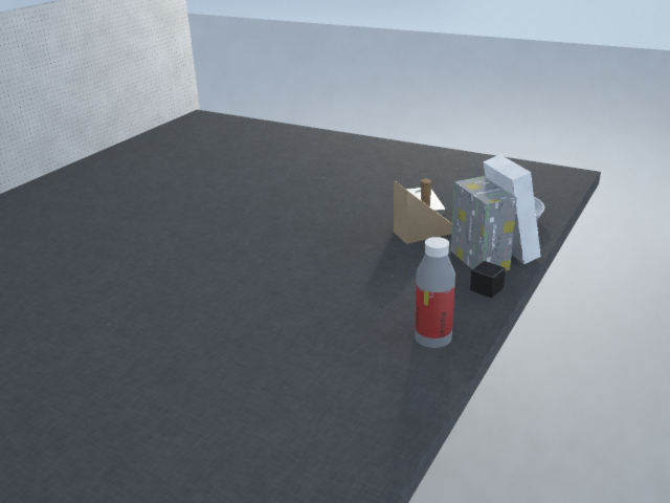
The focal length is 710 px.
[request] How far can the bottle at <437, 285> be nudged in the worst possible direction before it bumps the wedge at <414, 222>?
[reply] 248 millimetres
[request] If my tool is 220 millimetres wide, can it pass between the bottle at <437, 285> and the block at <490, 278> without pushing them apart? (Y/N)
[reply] N
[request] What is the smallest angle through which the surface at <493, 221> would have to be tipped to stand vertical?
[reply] 0°
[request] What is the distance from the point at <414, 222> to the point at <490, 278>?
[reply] 205 millimetres
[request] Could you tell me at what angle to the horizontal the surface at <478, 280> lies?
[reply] 90°
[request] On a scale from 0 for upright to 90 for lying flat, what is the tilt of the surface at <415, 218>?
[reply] 0°
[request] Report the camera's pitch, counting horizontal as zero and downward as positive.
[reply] 28°
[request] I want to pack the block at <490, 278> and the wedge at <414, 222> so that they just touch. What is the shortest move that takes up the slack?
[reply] 159 millimetres
